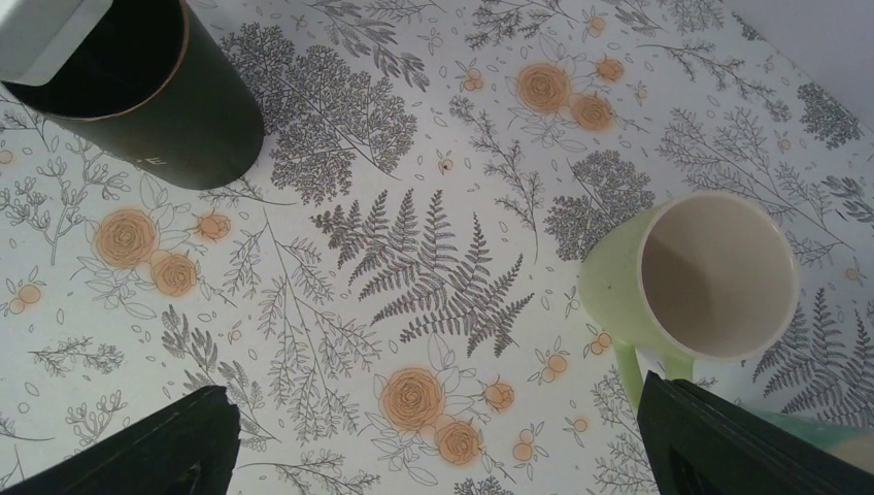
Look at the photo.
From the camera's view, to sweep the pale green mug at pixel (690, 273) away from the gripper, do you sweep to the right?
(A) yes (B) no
A
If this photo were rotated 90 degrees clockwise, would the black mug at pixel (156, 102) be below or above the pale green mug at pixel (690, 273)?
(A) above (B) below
A
